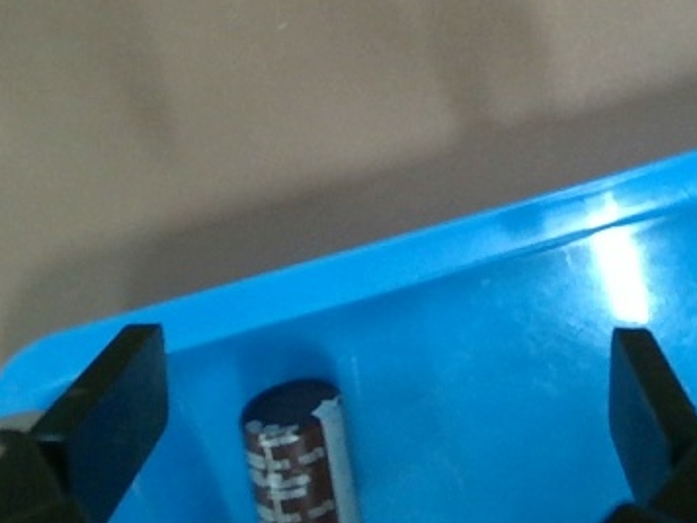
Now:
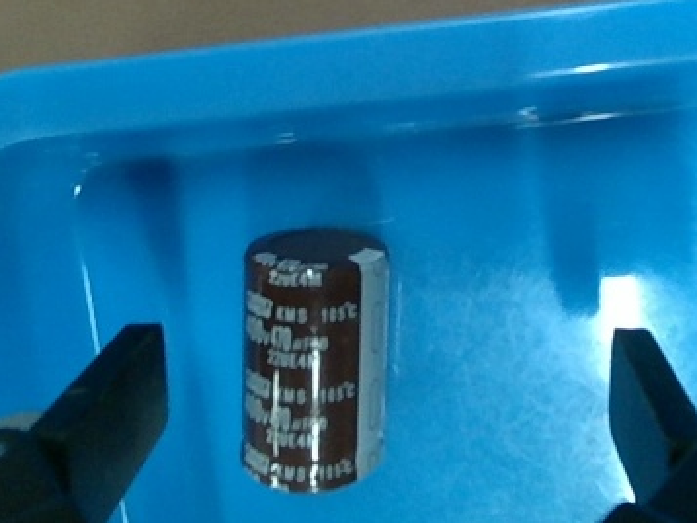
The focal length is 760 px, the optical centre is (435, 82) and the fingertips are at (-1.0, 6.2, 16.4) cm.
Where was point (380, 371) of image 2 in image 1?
[350, 484]
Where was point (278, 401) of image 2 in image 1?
out of view
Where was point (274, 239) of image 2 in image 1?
[260, 401]
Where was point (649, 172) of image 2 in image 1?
[519, 303]
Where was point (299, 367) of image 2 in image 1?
[292, 498]
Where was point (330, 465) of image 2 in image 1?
out of view
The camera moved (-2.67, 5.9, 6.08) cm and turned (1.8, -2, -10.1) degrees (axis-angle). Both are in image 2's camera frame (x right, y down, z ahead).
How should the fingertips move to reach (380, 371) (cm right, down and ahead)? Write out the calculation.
Match in image 1: (350, 484)
Lens distortion: small
Corrected for the turn = (350, 484) rotated by (-1.8, 2, 10.1) degrees = (303, 494)
Parallax in y = 494 − 371 = 123 px
Pixels from centre = 494 − 82 = 412 px
Depth = (focal length × move down − pixels from centre × move ahead) / parallax = (760 × 5.9 − 412 × 6.08) / 123 = (4484 − 2504.96) / 123 = 1979.04 / 123 = 16.1 cm
Right of the camera = (x − centre x) × depth / focal length = (380 − 435) × 16.1 / 760 = -1.2 cm
Down from the camera = (y − centre y) × depth / focal length = (371 − 82) × 16.1 / 760 = 6.1 cm
From the fingertips = (right, down, depth) − fingertips = (-1.2, 6.1, 16.1) − (-1.0, 6.2, 16.4) = (-0.2, -0.1, -0.3) cm
Between the fingers? yes
